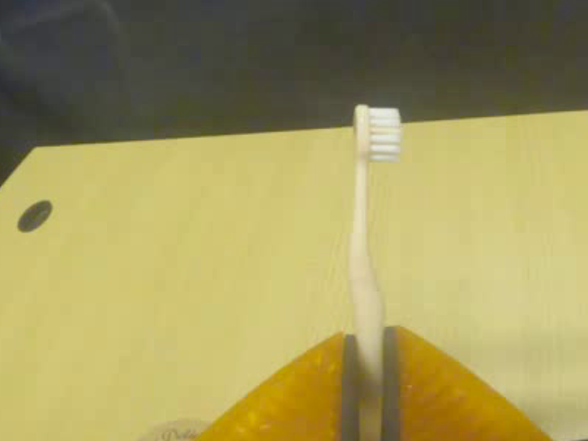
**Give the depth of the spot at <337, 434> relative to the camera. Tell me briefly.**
Looks like 9.8 centimeters.

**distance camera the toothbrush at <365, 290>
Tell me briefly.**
Roughly 15.6 centimeters.

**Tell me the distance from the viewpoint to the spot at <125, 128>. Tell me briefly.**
The spot at <125, 128> sits about 69.9 centimeters away.

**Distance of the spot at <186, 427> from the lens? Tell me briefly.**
I'd say 27.8 centimeters.

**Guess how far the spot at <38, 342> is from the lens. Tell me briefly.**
Looks like 36.5 centimeters.

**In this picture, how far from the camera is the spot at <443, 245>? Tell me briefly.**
31.8 centimeters or so.

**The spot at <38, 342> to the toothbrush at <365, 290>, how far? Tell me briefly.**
Looks like 34.3 centimeters.

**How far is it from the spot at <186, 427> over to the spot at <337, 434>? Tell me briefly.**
Estimated: 22.1 centimeters.

